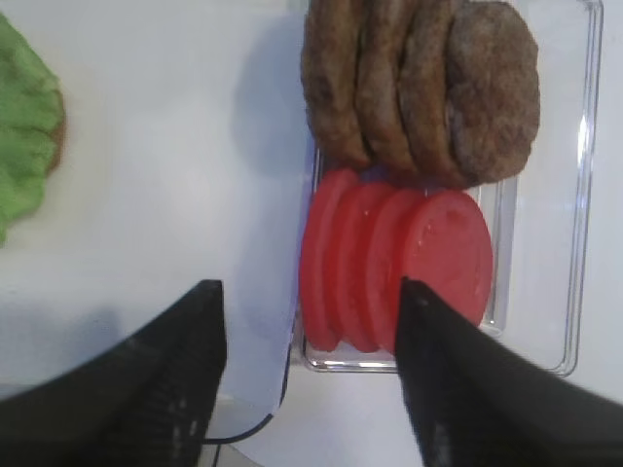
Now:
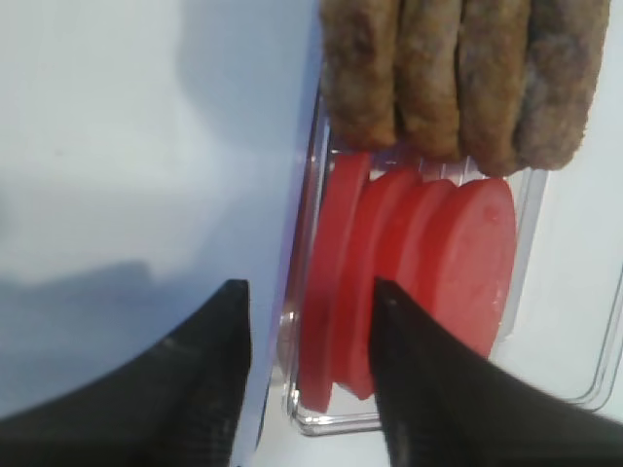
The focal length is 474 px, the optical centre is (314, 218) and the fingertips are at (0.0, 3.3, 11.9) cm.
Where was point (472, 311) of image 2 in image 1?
[451, 293]
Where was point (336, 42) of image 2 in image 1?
[310, 93]
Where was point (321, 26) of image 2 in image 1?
[302, 85]
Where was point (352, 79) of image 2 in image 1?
[323, 113]
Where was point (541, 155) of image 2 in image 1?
[472, 163]
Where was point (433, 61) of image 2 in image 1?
[379, 104]
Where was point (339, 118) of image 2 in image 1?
[320, 139]
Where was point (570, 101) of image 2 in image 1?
[480, 124]
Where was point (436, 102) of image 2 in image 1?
[385, 129]
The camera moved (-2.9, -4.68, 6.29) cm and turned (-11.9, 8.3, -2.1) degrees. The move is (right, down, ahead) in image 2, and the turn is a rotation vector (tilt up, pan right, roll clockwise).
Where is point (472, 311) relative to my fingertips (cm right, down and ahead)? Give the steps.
Same point in image 1: (451, 293)
Lens distortion: small
With the camera's turn undone = (451, 293) rotated by (11.9, -8.3, 2.1) degrees = (377, 197)
Shift in y = 197 − 311 = -114 px
Pixels from centre = 197 − 218 = -21 px
Depth = (focal length × move down − pixels from centre × move ahead) ÷ shift = (474 × (-4.68) − (-21) × 6.29) ÷ (-114) = (-2218.32 − (-132.09)) ÷ (-114) = -2086.23 ÷ (-114) = 18.3 cm
Right of the camera = (x − centre x) × depth ÷ focal length = (472 − 314) × 18.3 ÷ 474 = 6.1 cm
Down from the camera = (y − centre y) × depth ÷ focal length = (311 − 218) × 18.3 ÷ 474 = 3.6 cm
Offset = (right, down, depth) − fingertips = (6.1, 3.6, 18.3) − (0.0, 3.3, 11.9) = (6.1, 0.3, 6.4) cm
Between the fingers? no
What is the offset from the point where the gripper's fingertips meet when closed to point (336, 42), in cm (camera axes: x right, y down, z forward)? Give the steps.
Same point in image 1: (310, 93)
Lens distortion: small
With the camera's turn undone = (310, 93) rotated by (11.9, -8.3, 2.1) degrees = (244, -24)
Shift in x = 244 − 336 = -92 px
Pixels from centre = 244 − 314 = -70 px
Depth = (focal length × move right − pixels from centre × move ahead) ÷ shift = (474 × (-2.9) − (-70) × 6.29) ÷ (-92) = (-1374.6 − (-440.3)) ÷ (-92) = -934.3 ÷ (-92) = 10.2 cm
Right of the camera = (x − centre x) × depth ÷ focal length = (336 − 314) × 10.2 ÷ 474 = 0.5 cm
Down from the camera = (y − centre y) × depth ÷ focal length = (42 − 218) × 10.2 ÷ 474 = -3.8 cm
Offset = (right, down, depth) − fingertips = (0.5, -3.8, 10.2) − (0.0, 3.3, 11.9) = (0.5, -7.1, -1.7) cm
Between the fingers? no
